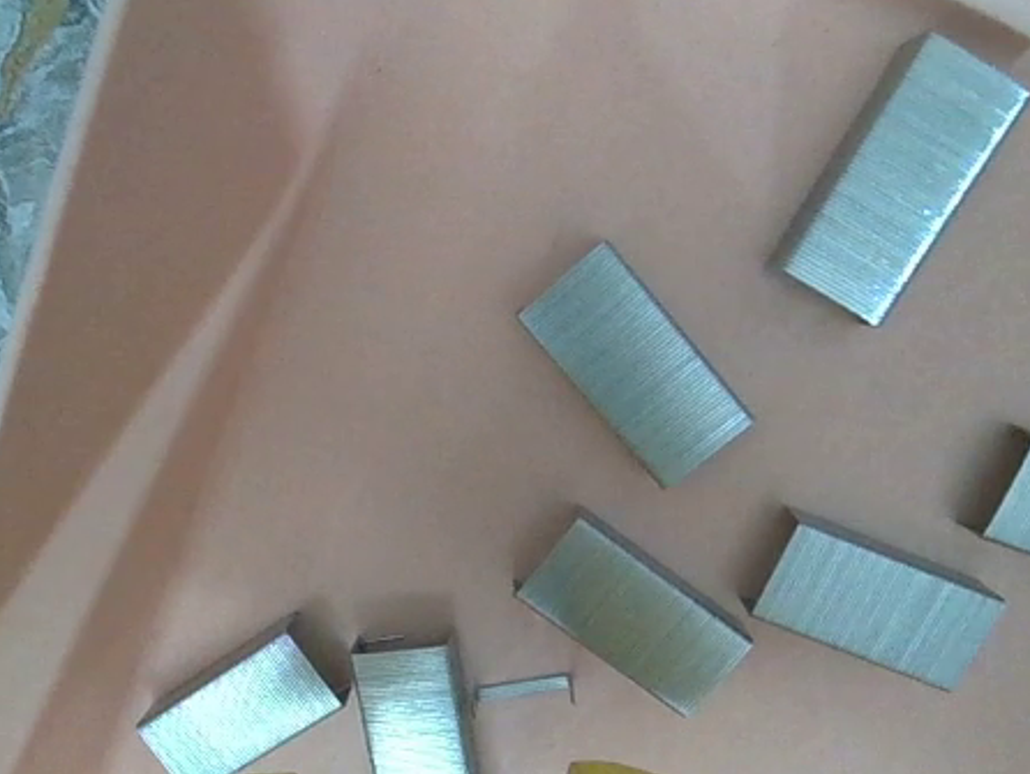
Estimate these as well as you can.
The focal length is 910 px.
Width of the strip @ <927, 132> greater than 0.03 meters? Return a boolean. false
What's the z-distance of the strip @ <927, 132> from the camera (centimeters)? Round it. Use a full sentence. The depth of the strip @ <927, 132> is 9 centimeters.
